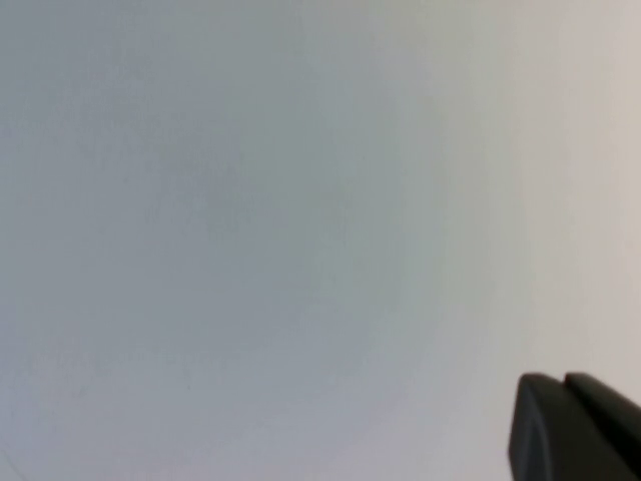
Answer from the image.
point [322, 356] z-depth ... 476 mm.
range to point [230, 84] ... 449 mm.
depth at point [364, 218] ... 464 mm.
